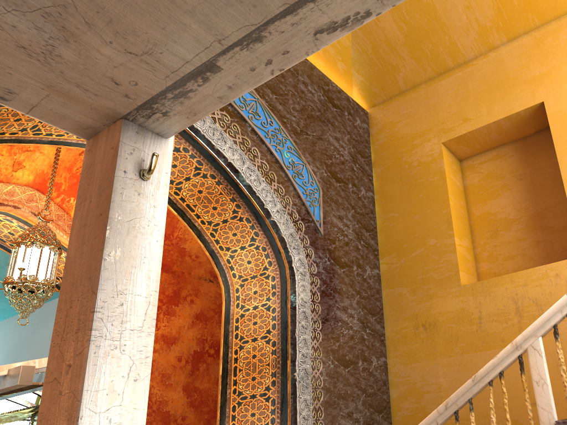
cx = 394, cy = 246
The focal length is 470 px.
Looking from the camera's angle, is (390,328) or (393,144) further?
(393,144)

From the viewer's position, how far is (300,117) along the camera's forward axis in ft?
21.7

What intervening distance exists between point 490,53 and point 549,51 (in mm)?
953

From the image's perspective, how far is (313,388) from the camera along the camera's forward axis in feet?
17.8

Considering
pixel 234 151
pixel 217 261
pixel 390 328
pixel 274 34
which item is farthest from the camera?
pixel 390 328

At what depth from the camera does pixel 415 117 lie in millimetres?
7915

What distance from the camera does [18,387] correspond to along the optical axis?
6589 mm

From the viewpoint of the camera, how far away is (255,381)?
540cm

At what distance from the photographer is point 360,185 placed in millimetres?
7584

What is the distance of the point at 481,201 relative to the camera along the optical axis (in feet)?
25.2

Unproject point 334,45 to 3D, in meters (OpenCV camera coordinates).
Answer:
(-1.03, -3.11, 7.30)

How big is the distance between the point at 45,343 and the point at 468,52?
9.68 m

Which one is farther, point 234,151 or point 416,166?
point 416,166

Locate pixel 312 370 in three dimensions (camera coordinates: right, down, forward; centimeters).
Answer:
(-96, 144, 548)

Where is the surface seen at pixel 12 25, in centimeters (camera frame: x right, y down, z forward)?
(-112, -64, 136)

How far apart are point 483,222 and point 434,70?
105 inches

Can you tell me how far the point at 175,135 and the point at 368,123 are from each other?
4085 millimetres

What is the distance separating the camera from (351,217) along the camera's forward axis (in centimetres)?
709

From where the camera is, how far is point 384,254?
7.48m

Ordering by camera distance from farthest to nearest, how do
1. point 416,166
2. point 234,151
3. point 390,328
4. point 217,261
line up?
1. point 416,166
2. point 390,328
3. point 217,261
4. point 234,151

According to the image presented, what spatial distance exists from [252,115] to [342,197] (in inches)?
71.9

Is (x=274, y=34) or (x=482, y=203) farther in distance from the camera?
(x=482, y=203)

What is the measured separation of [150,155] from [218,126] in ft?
11.9
